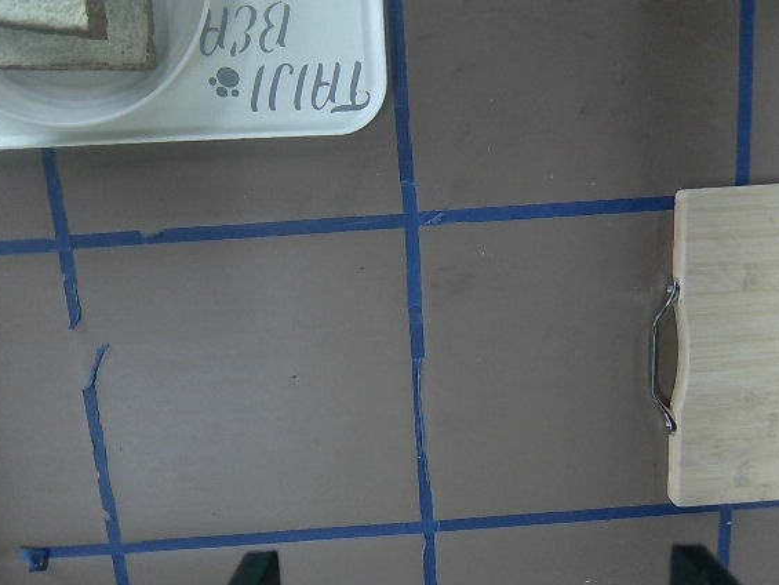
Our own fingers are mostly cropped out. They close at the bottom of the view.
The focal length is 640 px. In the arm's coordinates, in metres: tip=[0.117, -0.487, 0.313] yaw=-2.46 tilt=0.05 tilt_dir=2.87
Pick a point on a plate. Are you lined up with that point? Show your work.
Plate: at (66, 100)
Spot straight below the gripper: (428, 345)
Error right in the image ≈ -0.241 m
Error up in the image ≈ 0.176 m
Image right, in the arm's axes = (cos(yaw), sin(yaw)) = (cos(-2.46), sin(-2.46)) = (-0.777, -0.630)
Image up, in the arm's axes = (-sin(yaw), cos(yaw)) = (0.630, -0.777)
Move = error right · image right + error up · image up = -0.241 · (-0.777, -0.630) + 0.176 · (0.630, -0.777) = (0.298, 0.015) m
New position = tip + move = (0.117, -0.487) + (0.298, 0.015) = (0.415, -0.472) m
Length of the move = √(0.298² + 0.015²) = 0.298 m
Lined up (within 0.02 m)? 0.298 ≥ 0.02, so no
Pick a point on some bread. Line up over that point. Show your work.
Bread: at (8, 48)
Spot straight below the gripper: (428, 345)
Error right in the image ≈ -0.264 m
Error up in the image ≈ 0.204 m
Image right, in the arm's axes = (cos(yaw), sin(yaw)) = (cos(-2.46), sin(-2.46)) = (-0.777, -0.630)
Image up, in the arm's axes = (-sin(yaw), cos(yaw)) = (0.630, -0.777)
Move = error right · image right + error up · image up = -0.264 · (-0.777, -0.630) + 0.204 · (0.630, -0.777) = (0.334, 0.008) m
New position = tip + move = (0.117, -0.487) + (0.334, 0.008) = (0.451, -0.479) m
Length of the move = √(0.334² + 0.008²) = 0.334 m
Lined up before moving (within 0.02 m)? 0.334 ≥ 0.02, so no
